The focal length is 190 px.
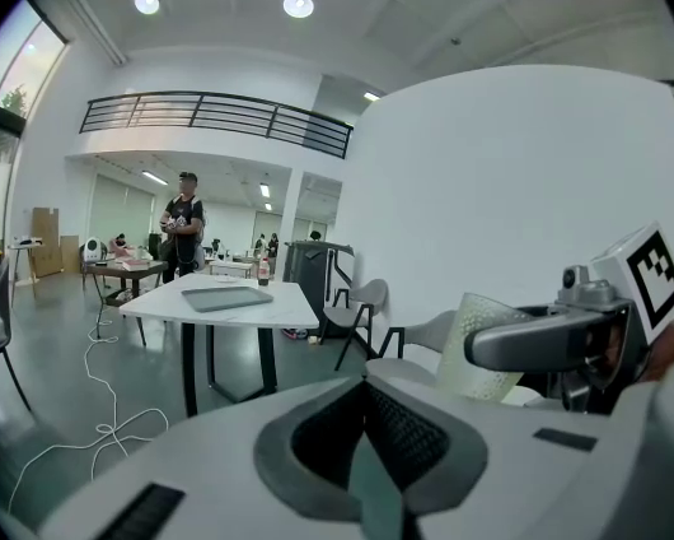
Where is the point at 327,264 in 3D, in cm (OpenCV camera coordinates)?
(-10.1, -6.1, 202.3)

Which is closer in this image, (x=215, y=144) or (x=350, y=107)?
(x=215, y=144)

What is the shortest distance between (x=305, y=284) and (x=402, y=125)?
81.61 inches

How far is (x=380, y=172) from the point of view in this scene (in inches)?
84.66

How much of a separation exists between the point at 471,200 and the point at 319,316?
5.781 ft

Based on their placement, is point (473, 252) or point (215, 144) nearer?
point (473, 252)

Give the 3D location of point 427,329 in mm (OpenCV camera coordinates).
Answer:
(563, 369, 1078)

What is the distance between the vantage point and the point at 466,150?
1049 millimetres

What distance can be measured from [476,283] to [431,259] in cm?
40.3

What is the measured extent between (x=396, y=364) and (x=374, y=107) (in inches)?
142.79

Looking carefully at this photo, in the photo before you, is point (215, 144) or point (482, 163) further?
point (215, 144)

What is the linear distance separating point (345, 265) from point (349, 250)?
0.177 meters

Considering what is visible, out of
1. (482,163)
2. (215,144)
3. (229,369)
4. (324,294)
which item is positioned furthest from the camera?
(215,144)

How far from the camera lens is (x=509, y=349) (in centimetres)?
7.8

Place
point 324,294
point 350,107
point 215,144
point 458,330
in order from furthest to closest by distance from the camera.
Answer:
point 350,107
point 215,144
point 324,294
point 458,330

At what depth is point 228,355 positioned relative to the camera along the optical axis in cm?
156.7

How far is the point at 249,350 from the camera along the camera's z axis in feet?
5.649

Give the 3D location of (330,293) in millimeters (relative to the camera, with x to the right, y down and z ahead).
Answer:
(-78, 254, 2069)

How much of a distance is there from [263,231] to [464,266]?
5.760 meters

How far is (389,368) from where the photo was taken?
36.54 inches

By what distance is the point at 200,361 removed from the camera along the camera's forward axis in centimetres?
139.7

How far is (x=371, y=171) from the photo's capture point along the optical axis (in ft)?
7.814

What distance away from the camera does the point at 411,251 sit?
149.0cm
